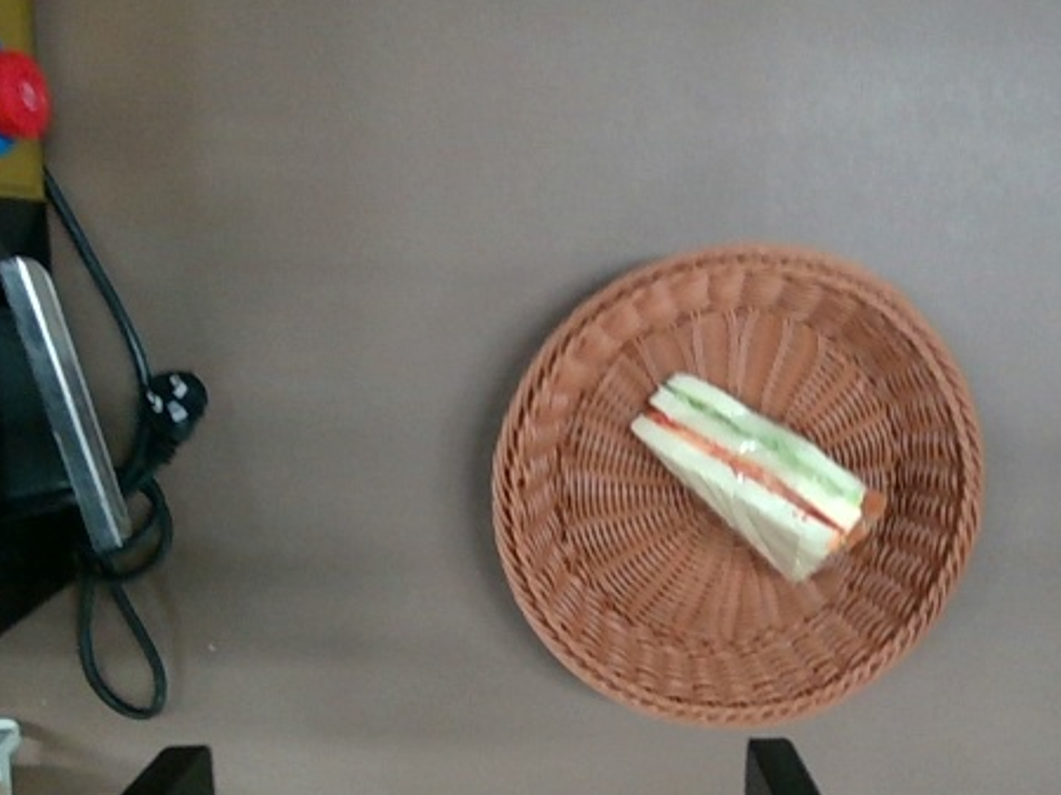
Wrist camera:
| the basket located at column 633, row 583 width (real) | 29.3 cm |
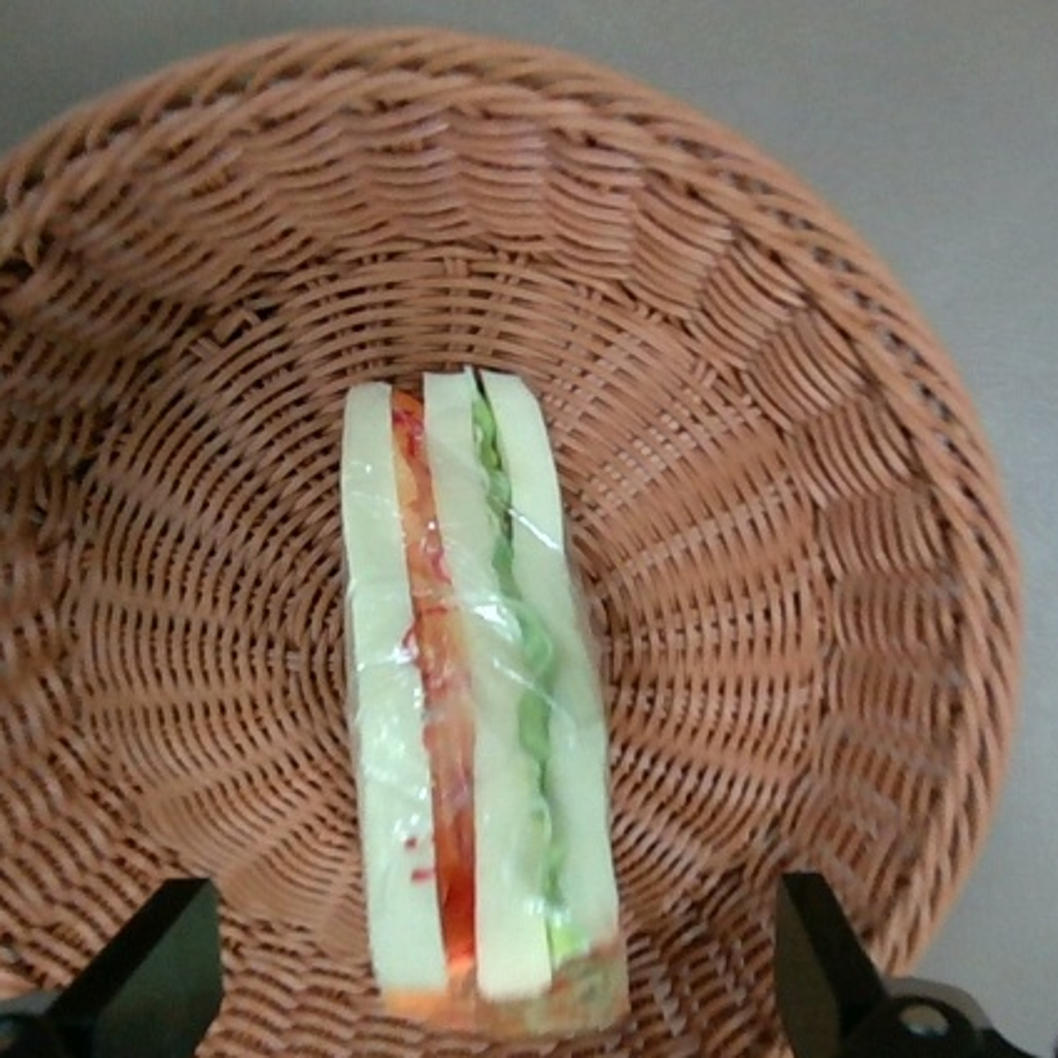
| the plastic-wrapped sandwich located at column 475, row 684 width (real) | 5.0 cm |
